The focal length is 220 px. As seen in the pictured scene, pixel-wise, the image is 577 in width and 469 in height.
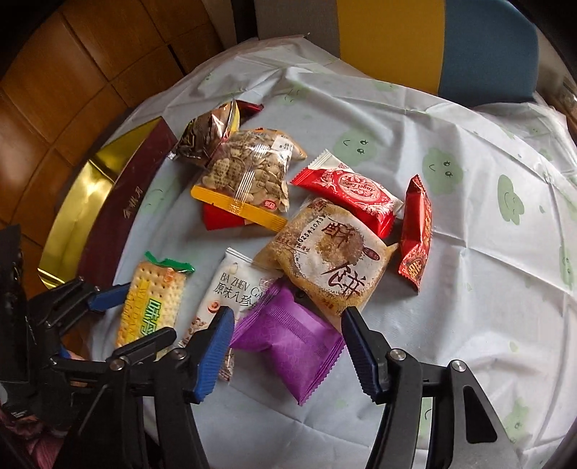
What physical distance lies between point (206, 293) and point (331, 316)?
0.294ft

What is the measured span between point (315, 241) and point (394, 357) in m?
0.09

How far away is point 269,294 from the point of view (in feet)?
0.45

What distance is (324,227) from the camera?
0.15 m

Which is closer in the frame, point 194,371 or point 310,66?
point 194,371

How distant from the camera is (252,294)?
5.59 inches

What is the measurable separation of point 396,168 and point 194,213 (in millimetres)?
198

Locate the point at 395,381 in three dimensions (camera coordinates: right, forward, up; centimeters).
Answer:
(3.7, 5.9, -4.4)

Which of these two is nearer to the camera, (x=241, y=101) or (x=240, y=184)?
(x=240, y=184)

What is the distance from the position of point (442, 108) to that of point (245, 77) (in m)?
0.34

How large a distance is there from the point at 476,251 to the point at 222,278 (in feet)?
0.67

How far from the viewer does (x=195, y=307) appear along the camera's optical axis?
0.532 feet

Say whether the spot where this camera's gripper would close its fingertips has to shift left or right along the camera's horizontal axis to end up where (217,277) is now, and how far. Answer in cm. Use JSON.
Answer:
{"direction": "left", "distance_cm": 5.1}

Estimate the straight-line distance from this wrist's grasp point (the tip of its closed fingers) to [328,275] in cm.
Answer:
3.3

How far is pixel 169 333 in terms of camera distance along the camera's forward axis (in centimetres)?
14.0

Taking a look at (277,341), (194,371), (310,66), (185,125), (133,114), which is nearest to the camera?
(194,371)

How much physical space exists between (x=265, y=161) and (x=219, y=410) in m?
0.19

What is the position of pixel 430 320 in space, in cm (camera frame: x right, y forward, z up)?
(10.0, 12.5, -4.8)

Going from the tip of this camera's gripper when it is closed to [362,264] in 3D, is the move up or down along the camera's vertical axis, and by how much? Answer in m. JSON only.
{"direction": "up", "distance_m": 0.029}

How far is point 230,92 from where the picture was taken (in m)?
0.30

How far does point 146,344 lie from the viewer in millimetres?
118

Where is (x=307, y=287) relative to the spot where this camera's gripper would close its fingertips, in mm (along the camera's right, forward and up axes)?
(11, 3, 15)

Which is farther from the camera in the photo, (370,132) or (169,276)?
(370,132)

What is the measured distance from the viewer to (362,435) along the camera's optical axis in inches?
3.99

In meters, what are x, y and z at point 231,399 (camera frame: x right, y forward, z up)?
(-0.039, 0.128, -0.104)

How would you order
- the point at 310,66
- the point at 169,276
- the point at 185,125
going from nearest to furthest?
1. the point at 169,276
2. the point at 185,125
3. the point at 310,66

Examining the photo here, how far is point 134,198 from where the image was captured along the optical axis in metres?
0.21
